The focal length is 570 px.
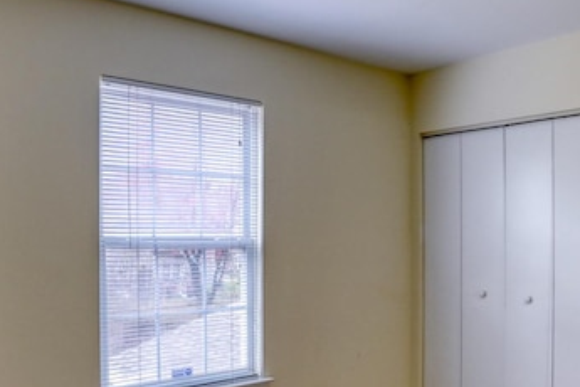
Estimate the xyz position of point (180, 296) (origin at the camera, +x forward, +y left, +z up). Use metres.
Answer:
(2.71, 0.53, -0.50)

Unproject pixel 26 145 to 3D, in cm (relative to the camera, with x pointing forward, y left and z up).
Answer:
(234, 108, 19)

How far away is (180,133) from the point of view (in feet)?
9.05

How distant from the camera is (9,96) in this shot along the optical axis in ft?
7.59

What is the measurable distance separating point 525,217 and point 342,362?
4.40 feet

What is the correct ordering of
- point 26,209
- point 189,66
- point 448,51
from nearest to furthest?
1. point 26,209
2. point 189,66
3. point 448,51

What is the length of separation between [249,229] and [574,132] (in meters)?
1.78

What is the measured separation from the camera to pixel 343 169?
3405 mm

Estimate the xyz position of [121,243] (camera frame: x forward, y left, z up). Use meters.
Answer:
(2.54, 0.76, -0.23)

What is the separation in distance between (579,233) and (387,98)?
1403 mm

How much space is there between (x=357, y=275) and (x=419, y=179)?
805mm

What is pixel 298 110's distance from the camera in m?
3.21

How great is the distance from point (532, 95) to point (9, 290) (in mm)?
2769

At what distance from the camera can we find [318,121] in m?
3.30

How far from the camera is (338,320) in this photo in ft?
10.9

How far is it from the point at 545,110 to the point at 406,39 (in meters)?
0.84

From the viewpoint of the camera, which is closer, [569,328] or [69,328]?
[69,328]

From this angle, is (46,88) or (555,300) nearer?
(46,88)

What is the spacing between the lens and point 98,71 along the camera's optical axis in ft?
8.31

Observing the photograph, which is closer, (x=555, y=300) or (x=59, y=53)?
(x=59, y=53)

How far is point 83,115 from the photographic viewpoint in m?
2.48

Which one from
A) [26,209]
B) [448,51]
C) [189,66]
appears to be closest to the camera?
[26,209]

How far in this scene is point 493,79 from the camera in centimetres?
333
